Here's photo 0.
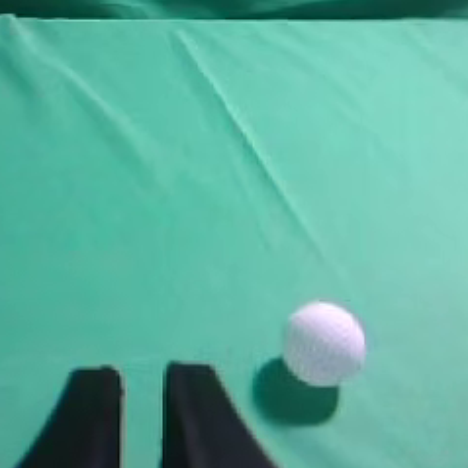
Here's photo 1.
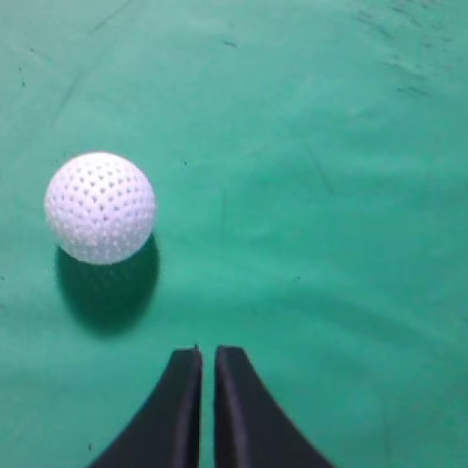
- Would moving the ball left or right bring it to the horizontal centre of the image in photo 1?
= right
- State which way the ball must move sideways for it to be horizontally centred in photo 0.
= left
